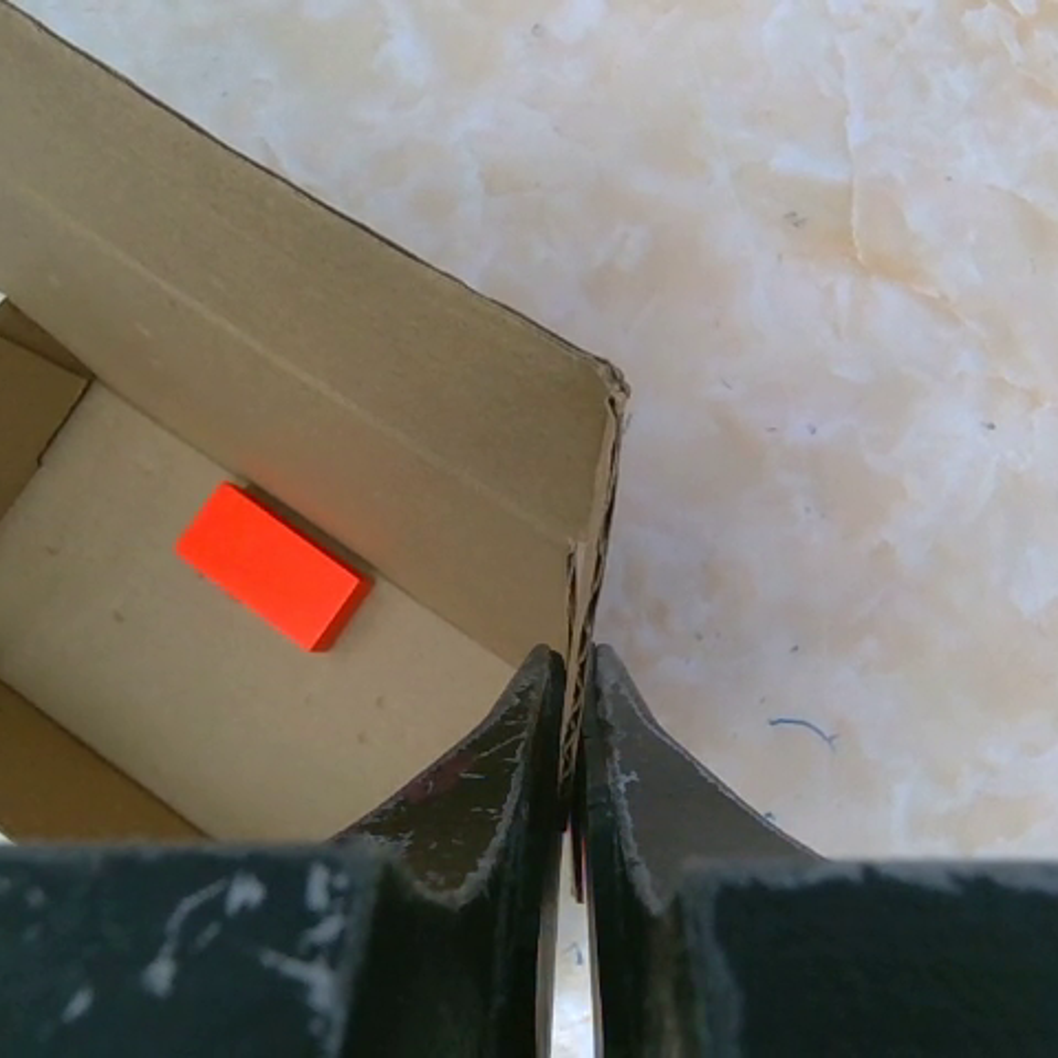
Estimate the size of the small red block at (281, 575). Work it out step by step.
Real size ≈ 5.1 cm
Edge pixels: (198, 516), (345, 620)
Size in pixels = √((345 − 198)² + (620 − 516)²) = 180 px
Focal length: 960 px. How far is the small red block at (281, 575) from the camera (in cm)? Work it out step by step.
Distance = focal length × real size / size in pixels = 960 × 5.1 / 180 = 27.2 cm
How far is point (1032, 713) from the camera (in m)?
0.283
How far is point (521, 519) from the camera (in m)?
0.167
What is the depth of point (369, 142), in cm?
29.5
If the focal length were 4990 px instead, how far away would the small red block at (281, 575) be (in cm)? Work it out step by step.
Distance = focal length × real size / size in pixels = 4990 × 5.1 / 180 = 141.4 cm
